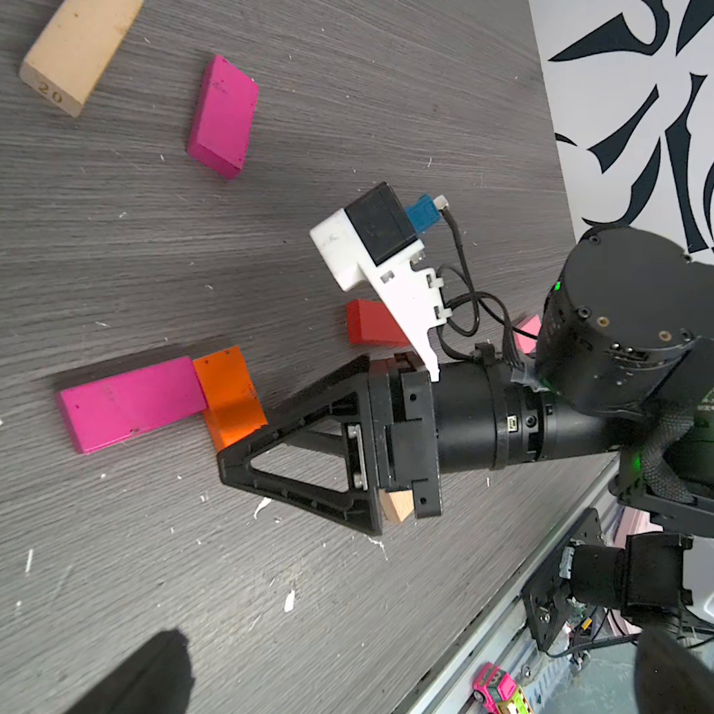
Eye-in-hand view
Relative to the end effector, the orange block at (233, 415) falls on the left.
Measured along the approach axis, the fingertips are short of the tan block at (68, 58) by 0.198 m.
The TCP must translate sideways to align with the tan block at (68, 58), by 0.156 m to the left.
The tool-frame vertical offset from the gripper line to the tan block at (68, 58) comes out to 0.123 m up.
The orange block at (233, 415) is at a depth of 0.259 m.
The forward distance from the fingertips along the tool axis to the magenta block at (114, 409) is 0.130 m.
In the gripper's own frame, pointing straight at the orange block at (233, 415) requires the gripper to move down.
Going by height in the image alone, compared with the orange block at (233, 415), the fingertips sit lower.
